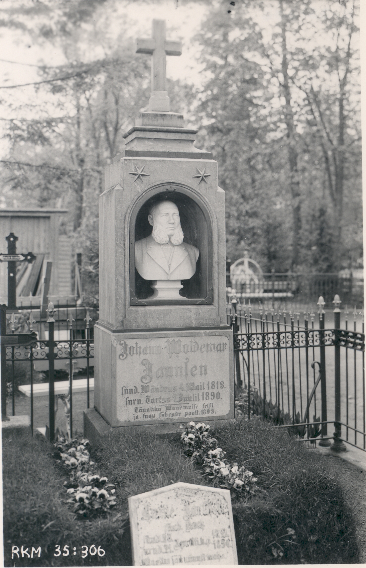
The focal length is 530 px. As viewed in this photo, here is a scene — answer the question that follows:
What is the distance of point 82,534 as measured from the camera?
135 inches

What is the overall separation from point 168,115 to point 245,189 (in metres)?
19.4

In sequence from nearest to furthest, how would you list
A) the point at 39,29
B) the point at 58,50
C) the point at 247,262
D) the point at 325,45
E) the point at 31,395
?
the point at 31,395 → the point at 39,29 → the point at 58,50 → the point at 325,45 → the point at 247,262

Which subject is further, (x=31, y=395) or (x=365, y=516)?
(x=31, y=395)

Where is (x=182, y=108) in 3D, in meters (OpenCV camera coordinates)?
(-0.01, -7.22, 21.88)

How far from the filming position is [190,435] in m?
4.51

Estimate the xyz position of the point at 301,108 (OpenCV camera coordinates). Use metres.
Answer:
(4.52, -6.66, 20.19)

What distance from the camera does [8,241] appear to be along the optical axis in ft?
21.3

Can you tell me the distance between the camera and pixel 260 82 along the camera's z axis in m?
20.0

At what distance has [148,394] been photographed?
4793 mm

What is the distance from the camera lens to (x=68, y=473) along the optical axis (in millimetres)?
4207

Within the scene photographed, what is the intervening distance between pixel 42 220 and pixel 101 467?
1076 cm

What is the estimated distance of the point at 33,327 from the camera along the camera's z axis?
455 inches

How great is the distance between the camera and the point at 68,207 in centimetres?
2458

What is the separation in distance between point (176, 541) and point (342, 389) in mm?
7084

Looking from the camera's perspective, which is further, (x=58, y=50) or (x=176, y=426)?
(x=58, y=50)

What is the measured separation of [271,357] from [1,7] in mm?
9686

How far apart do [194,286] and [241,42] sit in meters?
16.0

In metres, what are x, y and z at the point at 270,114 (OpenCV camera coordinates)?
(3.39, -6.56, 20.50)

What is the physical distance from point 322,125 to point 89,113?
9.45m

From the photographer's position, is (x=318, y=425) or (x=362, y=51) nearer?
(x=362, y=51)

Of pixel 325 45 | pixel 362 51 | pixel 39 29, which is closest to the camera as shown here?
pixel 362 51

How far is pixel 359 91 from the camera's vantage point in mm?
16281
